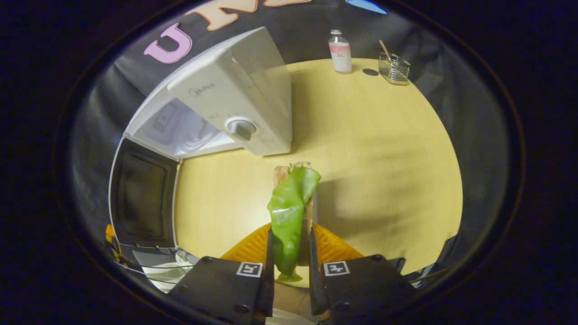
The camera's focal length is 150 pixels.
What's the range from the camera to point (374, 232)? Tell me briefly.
0.200 meters.
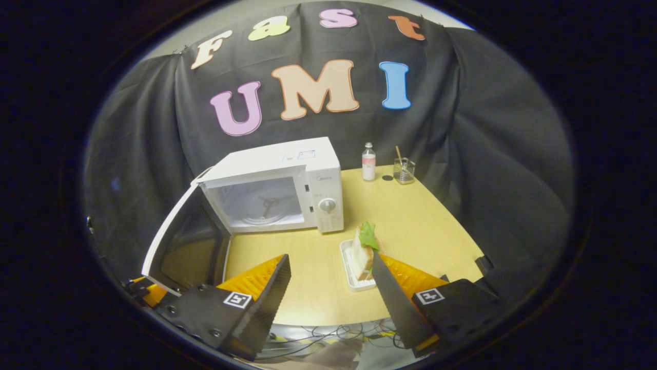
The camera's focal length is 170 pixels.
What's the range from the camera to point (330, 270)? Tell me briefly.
0.381 meters.
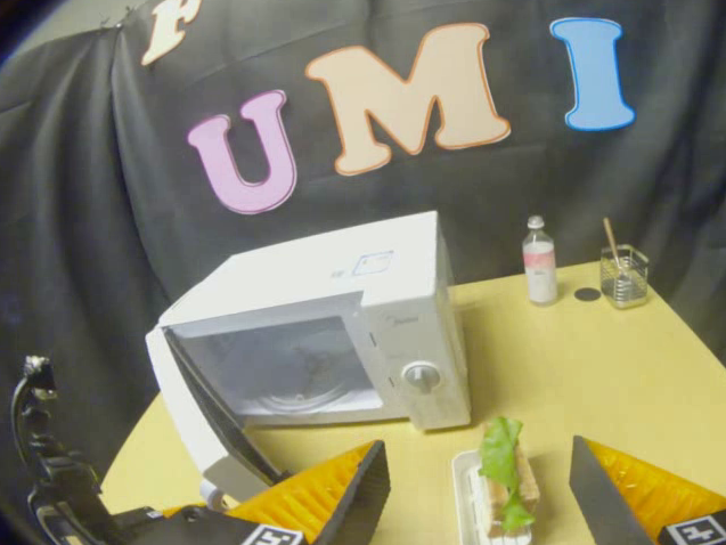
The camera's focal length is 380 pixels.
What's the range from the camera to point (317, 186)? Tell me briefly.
0.784 meters.
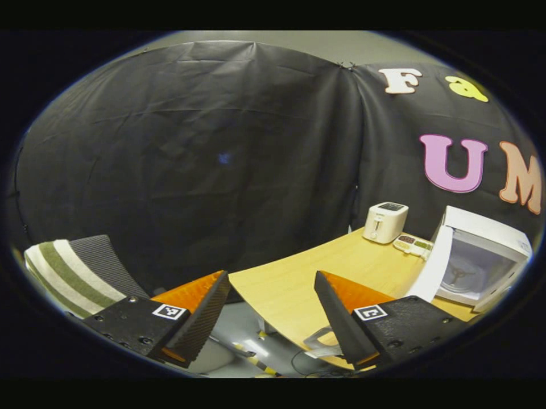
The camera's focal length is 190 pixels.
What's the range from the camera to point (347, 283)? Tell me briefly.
0.110 meters.
